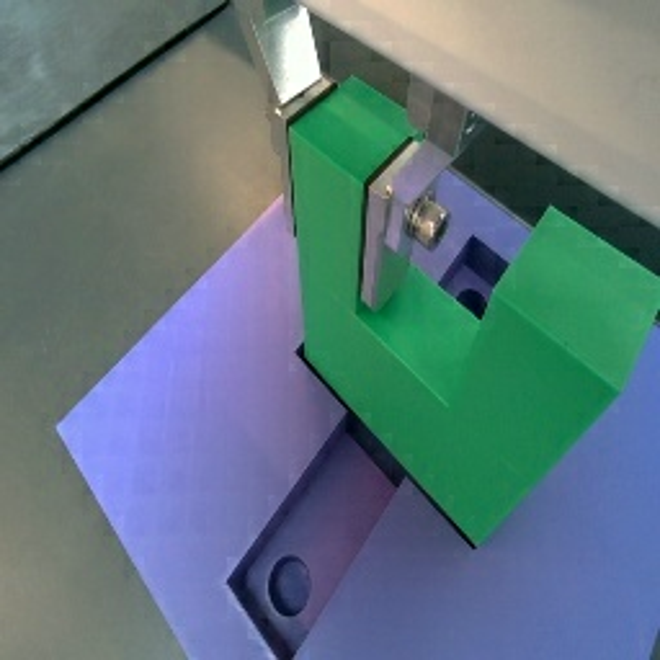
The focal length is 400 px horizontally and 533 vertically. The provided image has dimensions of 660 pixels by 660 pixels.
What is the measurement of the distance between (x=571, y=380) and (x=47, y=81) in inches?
16.60

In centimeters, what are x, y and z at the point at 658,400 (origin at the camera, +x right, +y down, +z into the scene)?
(15.8, 2.5, 18.8)

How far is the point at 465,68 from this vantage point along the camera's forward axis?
0.237 ft

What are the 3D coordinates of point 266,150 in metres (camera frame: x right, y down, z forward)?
(-0.047, -0.112, 0.335)

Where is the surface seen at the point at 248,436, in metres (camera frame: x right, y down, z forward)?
(-0.034, 0.037, 0.185)

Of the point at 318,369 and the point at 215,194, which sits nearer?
the point at 318,369

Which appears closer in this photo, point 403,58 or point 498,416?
point 403,58

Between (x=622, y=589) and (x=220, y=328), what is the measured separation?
0.194 metres

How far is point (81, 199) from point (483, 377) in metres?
0.326

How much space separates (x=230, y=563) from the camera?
0.164m

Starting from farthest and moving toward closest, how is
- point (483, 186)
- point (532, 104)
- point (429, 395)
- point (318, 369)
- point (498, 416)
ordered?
point (483, 186), point (318, 369), point (429, 395), point (498, 416), point (532, 104)

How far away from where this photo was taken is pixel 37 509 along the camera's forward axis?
8.91 inches

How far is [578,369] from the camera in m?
0.087

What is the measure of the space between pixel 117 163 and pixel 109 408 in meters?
0.206

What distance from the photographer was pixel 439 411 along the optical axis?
13.6 centimetres

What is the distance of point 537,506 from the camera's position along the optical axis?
171 millimetres

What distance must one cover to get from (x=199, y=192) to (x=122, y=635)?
0.756 feet

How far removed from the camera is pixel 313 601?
17.7cm

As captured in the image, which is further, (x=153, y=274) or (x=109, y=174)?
(x=109, y=174)

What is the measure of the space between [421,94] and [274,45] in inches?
1.83

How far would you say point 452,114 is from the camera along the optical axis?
3.88 inches

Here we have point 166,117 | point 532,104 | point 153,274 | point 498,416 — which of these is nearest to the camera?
point 532,104

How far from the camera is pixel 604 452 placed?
0.179 meters
